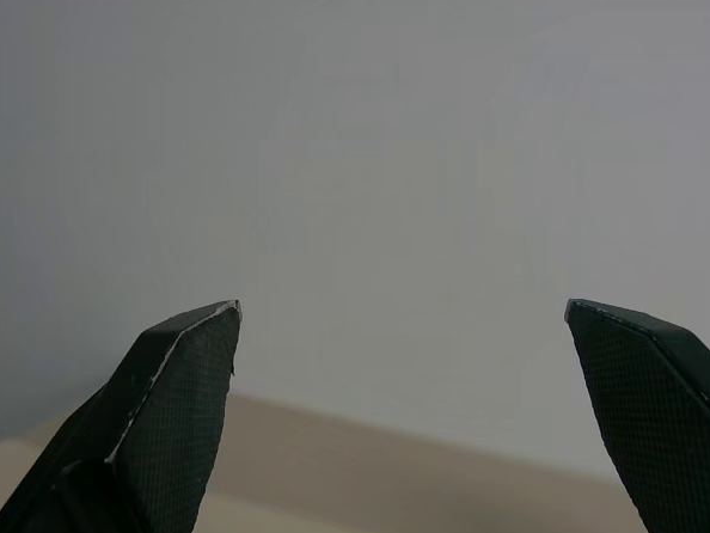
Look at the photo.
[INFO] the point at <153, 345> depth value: 7 centimeters
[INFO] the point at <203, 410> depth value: 8 centimeters
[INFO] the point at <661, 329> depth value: 7 centimeters
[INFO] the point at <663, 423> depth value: 7 centimeters
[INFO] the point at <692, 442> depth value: 6 centimeters
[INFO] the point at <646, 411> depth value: 7 centimeters
